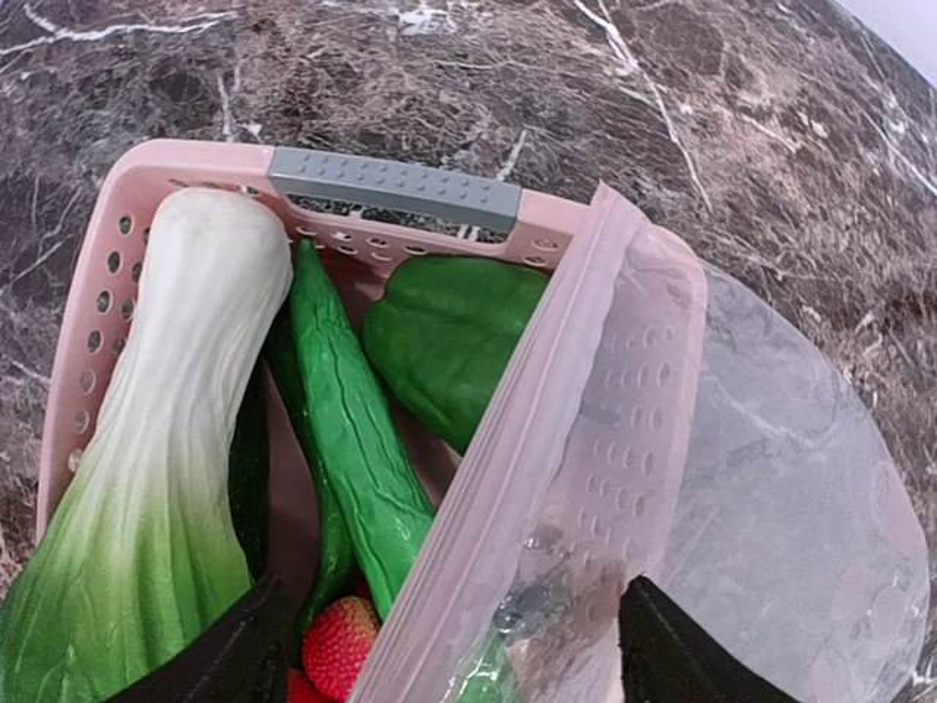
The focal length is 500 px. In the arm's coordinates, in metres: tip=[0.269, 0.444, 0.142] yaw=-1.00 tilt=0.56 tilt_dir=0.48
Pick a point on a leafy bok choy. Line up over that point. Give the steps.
Leafy bok choy: pixel (138, 564)
Going straight down, the gripper lands at: (443, 502)
Gap right in the image: about -0.085 m
Gap up in the image: about -0.003 m
Image right, in the arm's axes = (cos(yaw), sin(yaw)) = (cos(-1.00), sin(-1.00)) = (0.540, -0.841)
Image up, in the arm's axes = (-sin(yaw), cos(yaw)) = (0.841, 0.540)
Move = gap right * image right + gap up * image up = -0.085 * (0.540, -0.841) + (-0.003) * (0.841, 0.540) = (-0.048, 0.070) m
New position = tip + move = (0.269, 0.444) + (-0.048, 0.070) = (0.221, 0.514) m
Length of the move = sqrt((-0.048)^2 + 0.070^2) = 0.085 m
Already lined up (within 0.02 m)? 0.085 >= 0.02, so no
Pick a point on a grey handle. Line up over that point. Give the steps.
Grey handle: pixel (450, 196)
Going straight down, the gripper lands at: (443, 502)
Gap right in the image: about 0.001 m
Gap up in the image: about 0.103 m
Image right, in the arm's axes = (cos(yaw), sin(yaw)) = (cos(-1.00), sin(-1.00)) = (0.540, -0.841)
Image up, in the arm's axes = (-sin(yaw), cos(yaw)) = (0.841, 0.540)
Move = gap right * image right + gap up * image up = 0.001 * (0.540, -0.841) + 0.103 * (0.841, 0.540) = (0.087, 0.055) m
New position = tip + move = (0.269, 0.444) + (0.087, 0.055) = (0.356, 0.499) m
Length of the move = sqrt(0.087^2 + 0.055^2) = 0.103 m
Already lined up (within 0.02 m)? 0.103 >= 0.02, so no
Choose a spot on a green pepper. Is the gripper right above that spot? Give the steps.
Green pepper: pixel (447, 325)
Going straight down, the gripper lands at: (443, 502)
Gap right in the image: about 0.001 m
Gap up in the image: about 0.068 m
Image right, in the arm's axes = (cos(yaw), sin(yaw)) = (cos(-1.00), sin(-1.00)) = (0.540, -0.841)
Image up, in the arm's axes = (-sin(yaw), cos(yaw)) = (0.841, 0.540)
Move = gap right * image right + gap up * image up = 0.001 * (0.540, -0.841) + 0.068 * (0.841, 0.540) = (0.058, 0.036) m
New position = tip + move = (0.269, 0.444) + (0.058, 0.036) = (0.327, 0.480) m
Length of the move = sqrt(0.058^2 + 0.036^2) = 0.068 m
Lined up (within 0.02 m)? 0.068 >= 0.02, so no
